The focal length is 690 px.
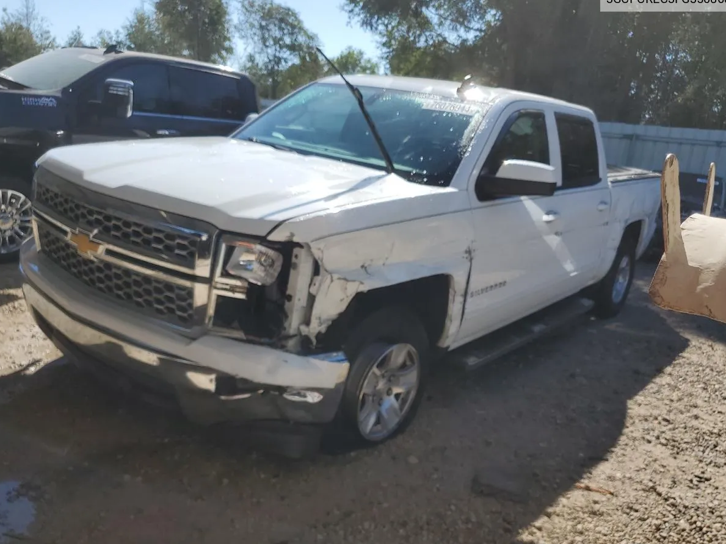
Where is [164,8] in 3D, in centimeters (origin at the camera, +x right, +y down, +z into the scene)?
(-714, -948, 2478)

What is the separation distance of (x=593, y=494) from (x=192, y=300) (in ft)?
7.51

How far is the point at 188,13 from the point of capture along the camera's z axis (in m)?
24.9

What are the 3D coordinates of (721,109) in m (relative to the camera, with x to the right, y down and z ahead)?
(10.21, -4.64, 19.86)

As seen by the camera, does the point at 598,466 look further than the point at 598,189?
No

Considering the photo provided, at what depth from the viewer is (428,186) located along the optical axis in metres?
3.67

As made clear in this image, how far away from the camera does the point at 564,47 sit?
62.9 ft

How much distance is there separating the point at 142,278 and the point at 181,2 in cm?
2436

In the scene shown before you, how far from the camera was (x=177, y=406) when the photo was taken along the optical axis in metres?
3.00

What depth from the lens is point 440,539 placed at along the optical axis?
303 centimetres

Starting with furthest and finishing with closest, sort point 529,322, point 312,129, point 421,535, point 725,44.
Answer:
point 725,44 > point 529,322 > point 312,129 > point 421,535

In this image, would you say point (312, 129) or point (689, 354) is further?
point (689, 354)

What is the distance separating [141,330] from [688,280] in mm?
2247

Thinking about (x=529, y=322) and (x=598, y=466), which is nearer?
(x=598, y=466)

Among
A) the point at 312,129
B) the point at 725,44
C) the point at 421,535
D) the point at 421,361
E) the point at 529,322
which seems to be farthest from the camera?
the point at 725,44

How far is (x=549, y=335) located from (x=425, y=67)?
18.4m

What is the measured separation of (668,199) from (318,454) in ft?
6.70

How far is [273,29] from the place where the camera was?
27777mm

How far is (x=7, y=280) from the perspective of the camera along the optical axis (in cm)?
552

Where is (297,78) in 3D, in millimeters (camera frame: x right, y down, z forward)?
(-2760, -8157, 29147)

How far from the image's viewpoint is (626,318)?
706 cm

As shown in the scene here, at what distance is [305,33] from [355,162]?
2586 cm

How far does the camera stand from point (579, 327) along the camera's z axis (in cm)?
652
